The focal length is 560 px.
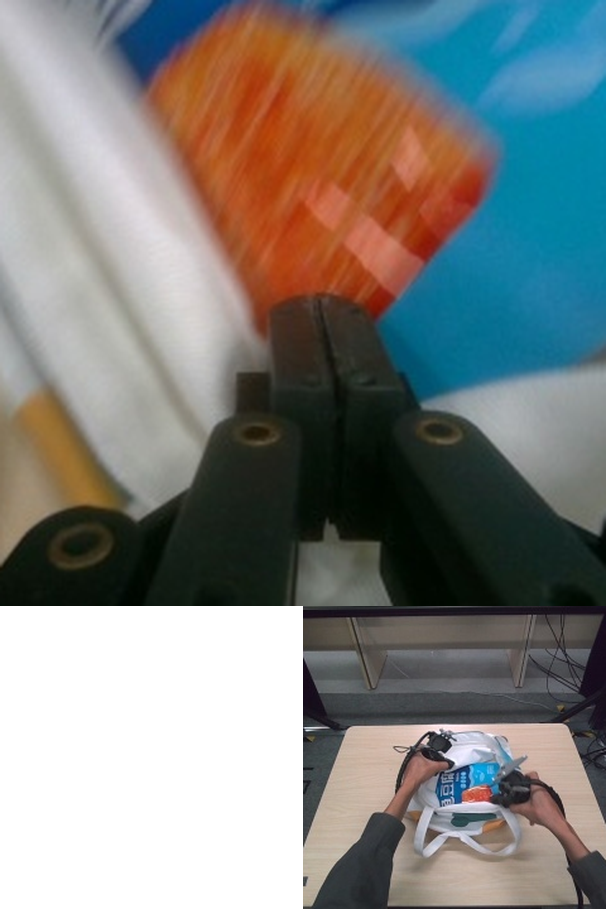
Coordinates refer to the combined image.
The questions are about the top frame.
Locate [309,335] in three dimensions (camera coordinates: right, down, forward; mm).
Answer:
(1, 5, 88)

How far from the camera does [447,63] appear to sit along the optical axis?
12.1 centimetres

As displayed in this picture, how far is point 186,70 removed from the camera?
0.12 meters

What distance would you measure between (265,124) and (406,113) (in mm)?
30

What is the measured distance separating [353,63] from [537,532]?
0.323 ft

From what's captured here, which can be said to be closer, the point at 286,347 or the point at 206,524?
the point at 206,524

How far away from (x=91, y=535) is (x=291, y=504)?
0.02m

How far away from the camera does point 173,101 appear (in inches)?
4.41

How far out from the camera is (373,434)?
76 millimetres

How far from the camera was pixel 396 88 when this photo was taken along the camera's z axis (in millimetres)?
119

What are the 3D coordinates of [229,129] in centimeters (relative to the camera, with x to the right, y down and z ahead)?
(-1.6, -3.8, 12.3)

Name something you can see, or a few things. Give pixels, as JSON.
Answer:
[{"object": "blue packet", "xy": [601, 189]}]

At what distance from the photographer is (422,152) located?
0.383ft

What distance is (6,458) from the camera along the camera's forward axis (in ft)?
0.54

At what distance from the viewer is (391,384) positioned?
7.7 centimetres

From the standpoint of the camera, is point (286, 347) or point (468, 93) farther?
point (468, 93)

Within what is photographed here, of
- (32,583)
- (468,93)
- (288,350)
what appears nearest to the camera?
(32,583)
